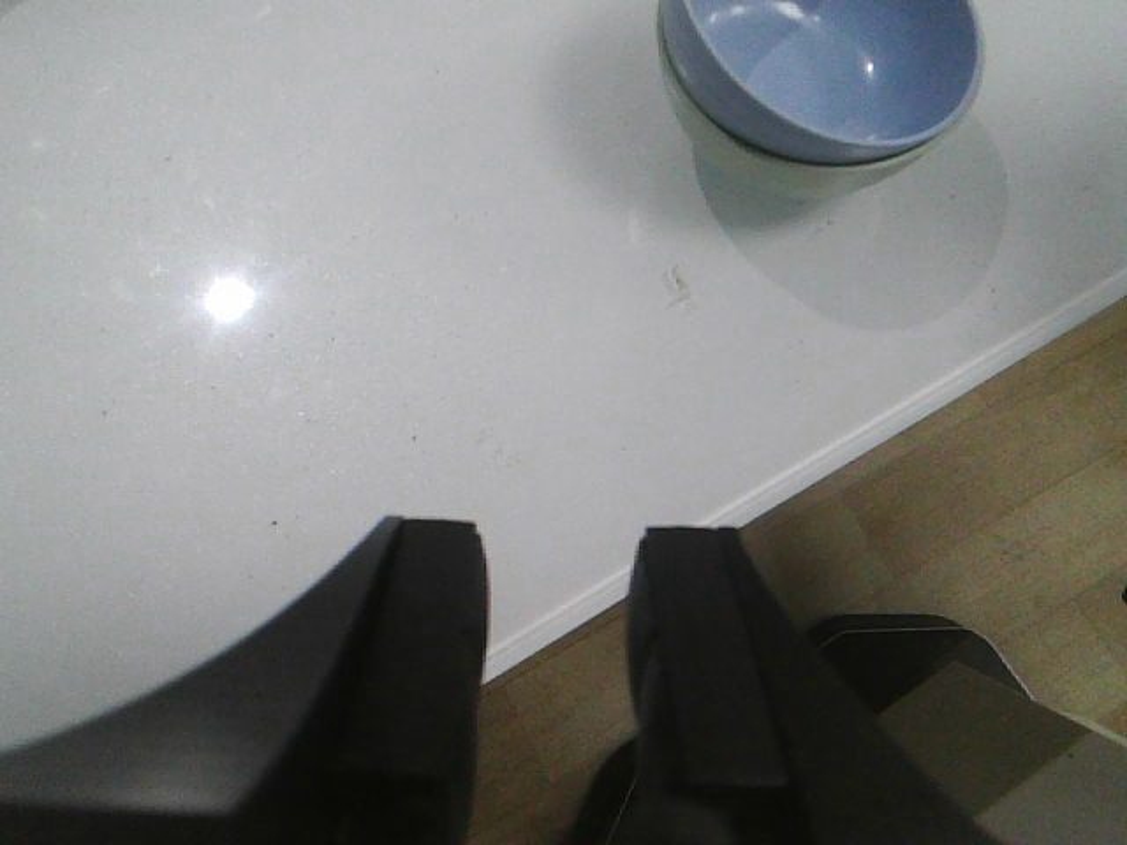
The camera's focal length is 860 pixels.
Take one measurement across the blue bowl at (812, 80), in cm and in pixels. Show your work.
True size: about 11.6 cm
Opposite edges: (682, 81), (978, 81)
Size in pixels = 978 - 682 = 296 px
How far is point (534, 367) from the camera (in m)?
0.366
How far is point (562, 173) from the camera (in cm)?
39.8
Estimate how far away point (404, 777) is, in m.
0.073
